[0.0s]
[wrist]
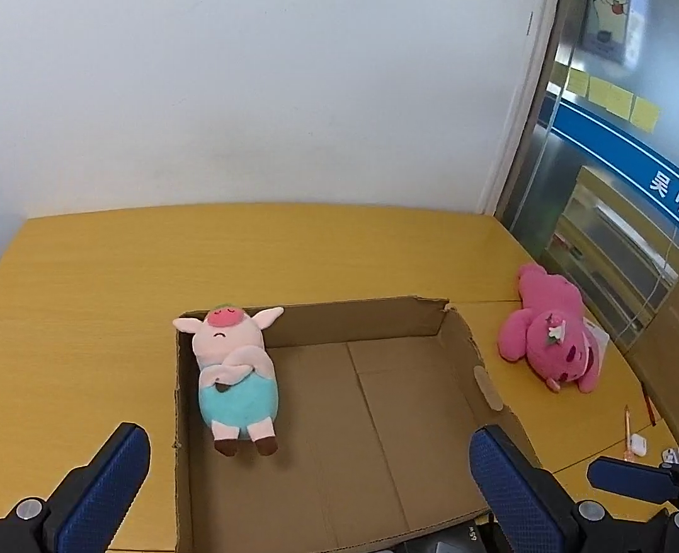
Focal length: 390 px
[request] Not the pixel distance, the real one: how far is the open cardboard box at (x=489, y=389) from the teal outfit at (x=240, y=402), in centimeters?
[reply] Roughly 34.5 centimetres.
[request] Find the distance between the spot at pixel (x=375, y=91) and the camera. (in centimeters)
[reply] Roughly 85.6 centimetres.
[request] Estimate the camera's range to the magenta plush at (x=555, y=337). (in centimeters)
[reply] Roughly 58.5 centimetres.
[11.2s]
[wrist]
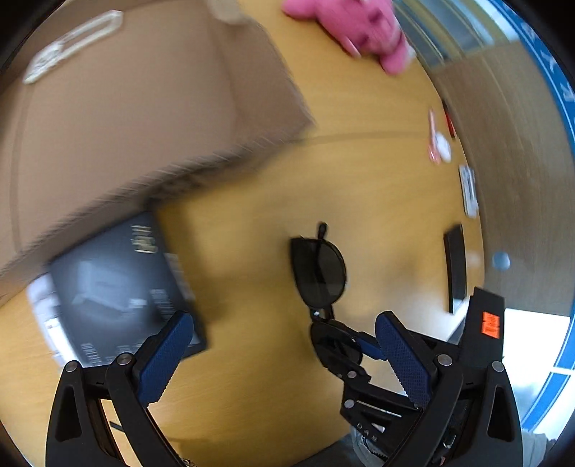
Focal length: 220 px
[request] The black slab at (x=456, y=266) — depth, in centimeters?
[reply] Roughly 31.5 centimetres.
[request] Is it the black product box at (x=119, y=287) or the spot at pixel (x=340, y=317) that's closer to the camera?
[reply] The black product box at (x=119, y=287).
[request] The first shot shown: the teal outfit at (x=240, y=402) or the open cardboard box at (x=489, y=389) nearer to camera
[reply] The teal outfit.
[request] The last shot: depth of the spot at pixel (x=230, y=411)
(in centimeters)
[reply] Roughly 17.3 centimetres.
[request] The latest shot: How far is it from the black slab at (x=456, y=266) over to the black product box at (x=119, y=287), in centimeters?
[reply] Roughly 46.5 centimetres.
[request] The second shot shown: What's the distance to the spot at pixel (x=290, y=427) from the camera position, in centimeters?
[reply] Roughly 20.0 centimetres.
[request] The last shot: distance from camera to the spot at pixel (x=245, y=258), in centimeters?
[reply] Roughly 18.1 centimetres.
